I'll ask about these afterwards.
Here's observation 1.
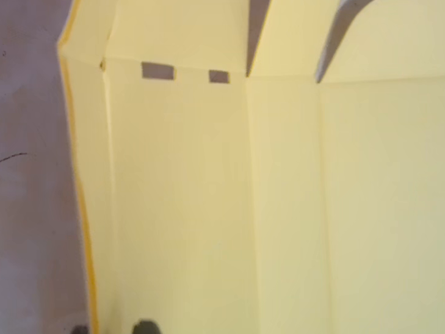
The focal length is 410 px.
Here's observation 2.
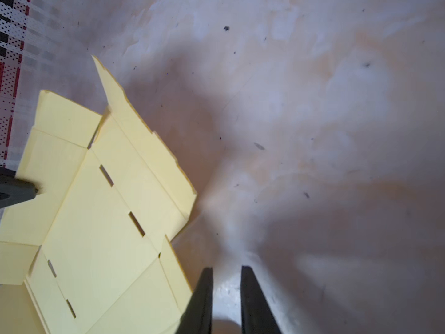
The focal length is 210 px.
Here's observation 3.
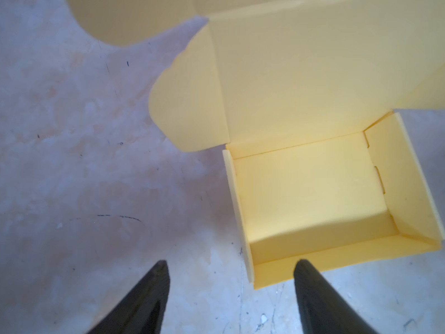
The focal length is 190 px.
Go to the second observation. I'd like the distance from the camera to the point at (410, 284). roughly 0.075 m
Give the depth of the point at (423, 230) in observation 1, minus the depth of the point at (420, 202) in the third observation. 0.080 m
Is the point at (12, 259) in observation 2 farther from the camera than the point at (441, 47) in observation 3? yes
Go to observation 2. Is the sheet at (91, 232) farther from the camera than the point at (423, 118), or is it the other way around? the sheet at (91, 232)
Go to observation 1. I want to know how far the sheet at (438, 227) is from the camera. roughly 0.222 m
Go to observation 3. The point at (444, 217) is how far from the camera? roughly 0.169 m
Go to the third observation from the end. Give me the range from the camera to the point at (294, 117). roughly 0.207 m
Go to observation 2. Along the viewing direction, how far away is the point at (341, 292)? roughly 0.087 m
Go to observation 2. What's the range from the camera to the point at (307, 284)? roughly 0.095 m
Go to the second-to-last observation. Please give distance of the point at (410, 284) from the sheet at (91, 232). roughly 0.212 m
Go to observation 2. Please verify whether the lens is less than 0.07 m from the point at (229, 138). no
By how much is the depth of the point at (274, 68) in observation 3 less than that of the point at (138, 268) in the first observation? 0.038 m
